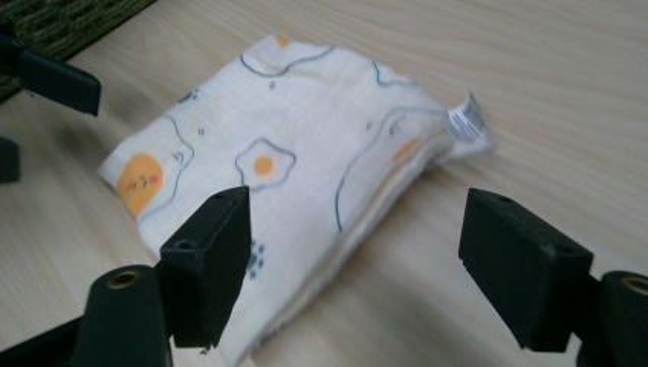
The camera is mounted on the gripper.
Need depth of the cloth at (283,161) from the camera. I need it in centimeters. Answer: around 17.2 cm
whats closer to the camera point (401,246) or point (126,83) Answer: point (401,246)
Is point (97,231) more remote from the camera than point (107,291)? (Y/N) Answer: Y
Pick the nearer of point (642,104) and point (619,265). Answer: point (619,265)
